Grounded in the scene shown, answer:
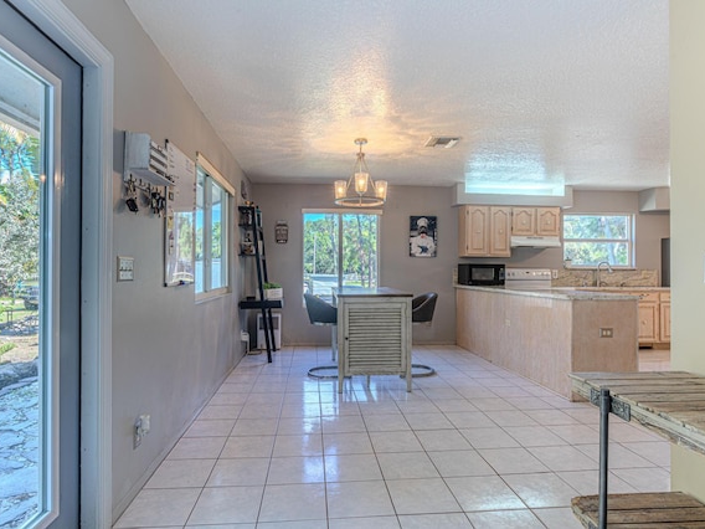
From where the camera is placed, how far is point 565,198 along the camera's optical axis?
243 inches

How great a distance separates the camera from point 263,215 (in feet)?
19.6

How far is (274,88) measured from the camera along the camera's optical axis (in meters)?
2.84

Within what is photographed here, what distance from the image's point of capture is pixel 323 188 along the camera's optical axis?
608cm

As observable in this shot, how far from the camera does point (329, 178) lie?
5.73 meters

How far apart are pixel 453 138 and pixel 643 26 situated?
1879mm

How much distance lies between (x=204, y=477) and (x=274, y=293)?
3.21 m

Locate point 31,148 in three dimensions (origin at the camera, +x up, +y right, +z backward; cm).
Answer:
(40, -111, -141)

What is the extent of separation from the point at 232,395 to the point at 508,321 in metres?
3.03

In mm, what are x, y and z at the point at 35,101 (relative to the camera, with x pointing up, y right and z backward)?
(574, -1116, -1432)

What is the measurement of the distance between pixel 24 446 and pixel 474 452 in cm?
225

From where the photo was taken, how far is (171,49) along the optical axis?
91.1 inches

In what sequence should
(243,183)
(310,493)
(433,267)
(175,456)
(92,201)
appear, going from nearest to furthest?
(92,201)
(310,493)
(175,456)
(243,183)
(433,267)

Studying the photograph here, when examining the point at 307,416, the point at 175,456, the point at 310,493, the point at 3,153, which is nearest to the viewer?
the point at 3,153

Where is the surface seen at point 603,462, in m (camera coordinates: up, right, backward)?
(-0.60, 0.76, -1.28)

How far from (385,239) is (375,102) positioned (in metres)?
3.23

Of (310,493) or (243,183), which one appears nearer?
(310,493)

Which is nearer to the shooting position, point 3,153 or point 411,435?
point 3,153

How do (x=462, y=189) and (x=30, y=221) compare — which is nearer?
(x=30, y=221)

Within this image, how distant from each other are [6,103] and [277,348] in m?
4.66

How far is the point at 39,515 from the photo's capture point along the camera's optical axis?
1439 millimetres

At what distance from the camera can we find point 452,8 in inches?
77.3

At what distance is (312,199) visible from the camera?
19.9ft
